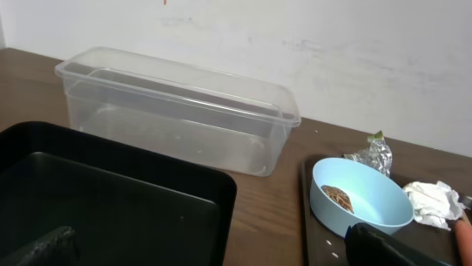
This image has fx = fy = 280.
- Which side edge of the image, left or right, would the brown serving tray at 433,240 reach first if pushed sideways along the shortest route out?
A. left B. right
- B. right
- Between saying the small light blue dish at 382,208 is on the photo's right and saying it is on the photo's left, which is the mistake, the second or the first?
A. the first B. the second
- B. the second
